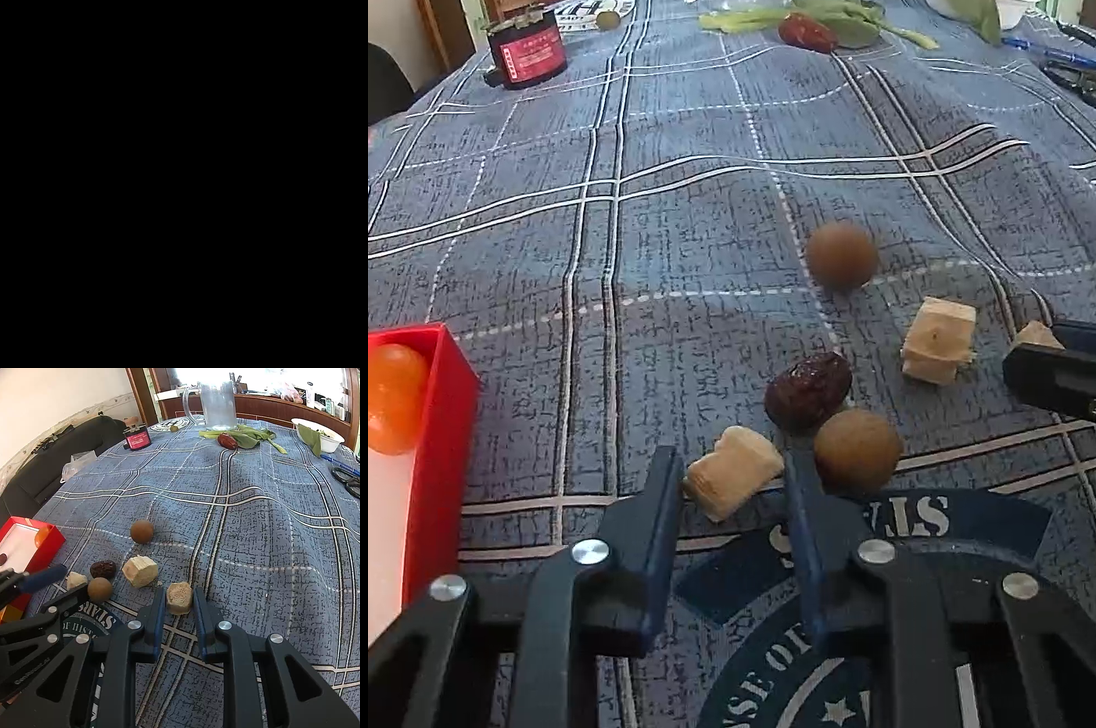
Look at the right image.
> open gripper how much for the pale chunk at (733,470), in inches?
about 0.6 inches
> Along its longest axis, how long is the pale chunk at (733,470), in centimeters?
about 2.3 centimeters
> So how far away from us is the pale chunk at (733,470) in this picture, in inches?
about 4.4 inches
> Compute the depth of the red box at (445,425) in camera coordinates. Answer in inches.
about 4.7 inches
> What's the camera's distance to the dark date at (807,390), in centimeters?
about 12.6 centimeters
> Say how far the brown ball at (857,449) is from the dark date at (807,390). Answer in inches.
about 0.9 inches
